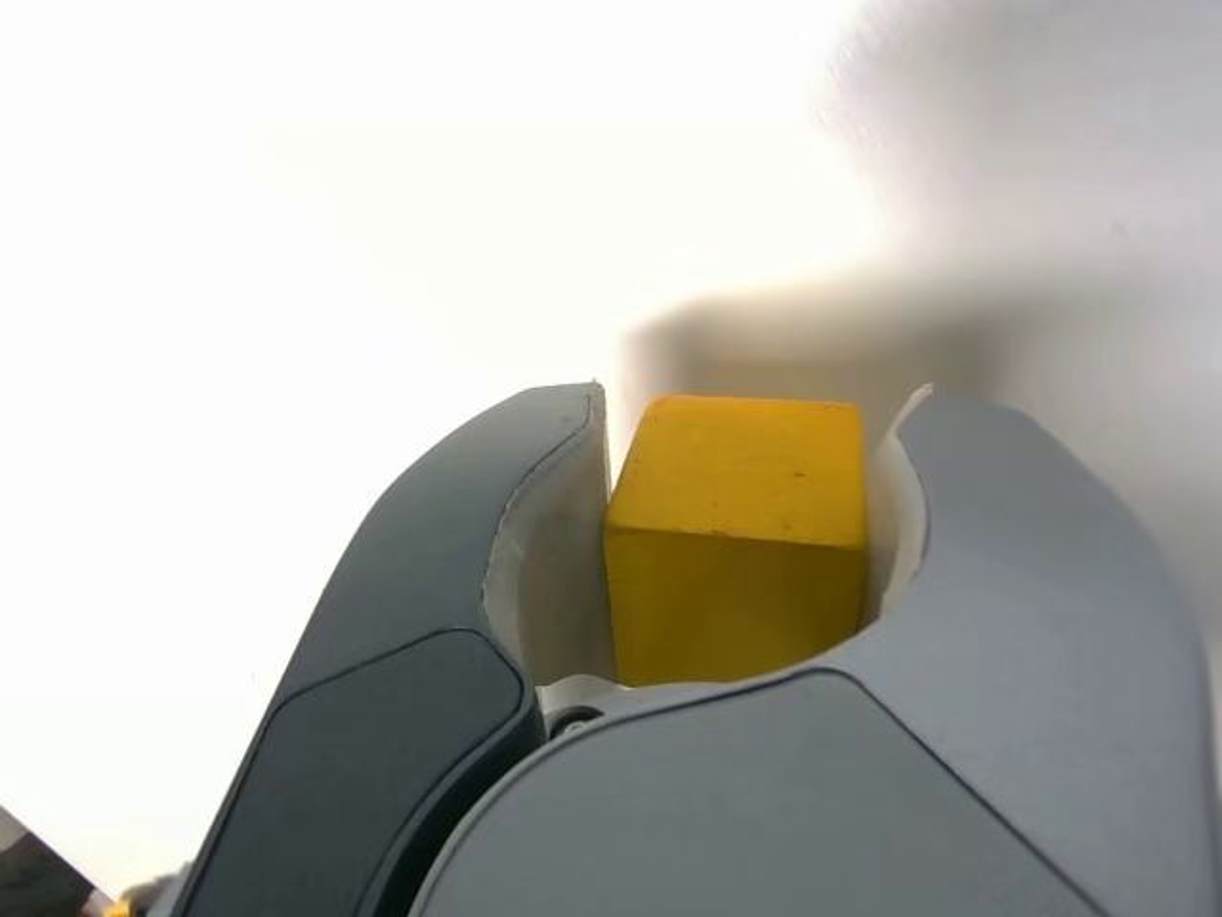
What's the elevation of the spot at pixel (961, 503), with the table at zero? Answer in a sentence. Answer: It's 3.5 in up.
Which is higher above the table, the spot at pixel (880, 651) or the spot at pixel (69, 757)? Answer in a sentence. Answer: It's the spot at pixel (880, 651).
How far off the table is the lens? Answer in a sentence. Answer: It's 6.3 in up.
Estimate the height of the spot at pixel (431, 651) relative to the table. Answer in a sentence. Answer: It's 4.5 in up.
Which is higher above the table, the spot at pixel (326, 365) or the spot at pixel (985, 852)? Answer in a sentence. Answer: It's the spot at pixel (985, 852).
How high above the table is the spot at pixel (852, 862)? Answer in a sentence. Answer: Its height is 5.1 in.
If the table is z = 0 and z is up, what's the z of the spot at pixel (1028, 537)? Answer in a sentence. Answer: It's 3.7 in up.
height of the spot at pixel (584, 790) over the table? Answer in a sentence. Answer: Its height is 5.0 in.
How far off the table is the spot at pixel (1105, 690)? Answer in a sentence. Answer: It's 4.4 in up.
